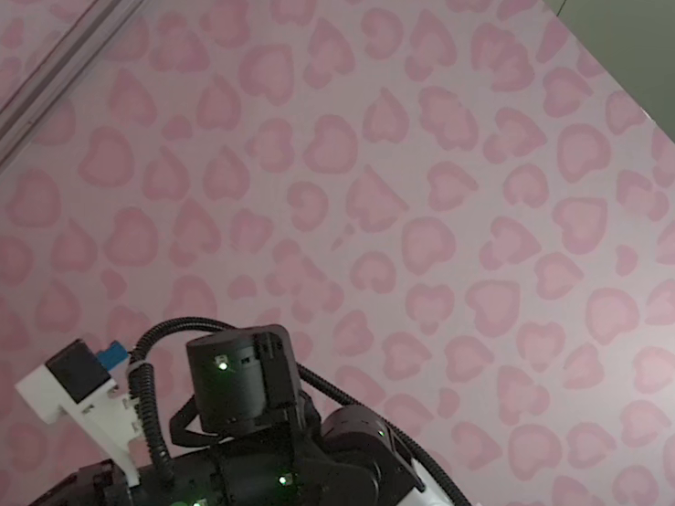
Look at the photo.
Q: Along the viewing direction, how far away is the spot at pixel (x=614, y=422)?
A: 75.6 cm
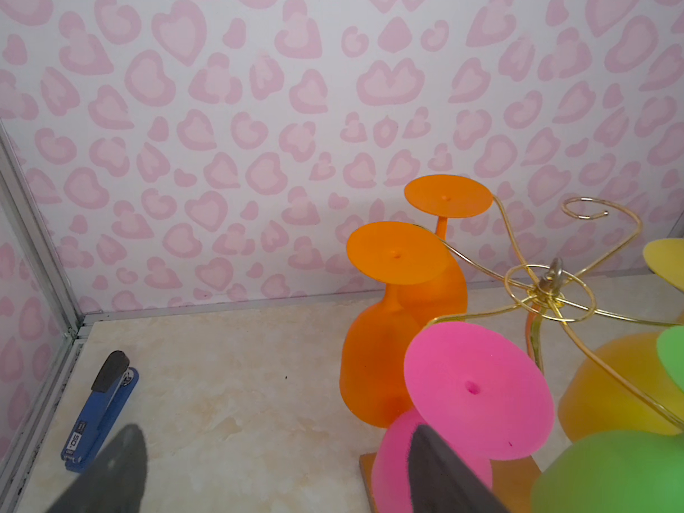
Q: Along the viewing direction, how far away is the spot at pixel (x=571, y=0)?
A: 57.5 cm
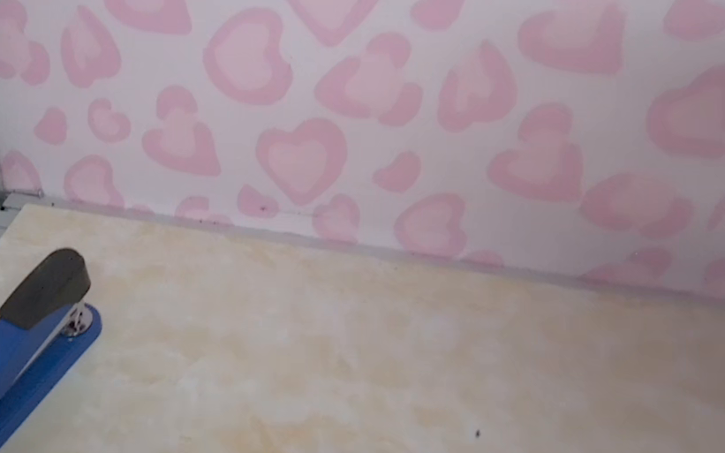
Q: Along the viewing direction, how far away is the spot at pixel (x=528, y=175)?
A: 52.1 cm
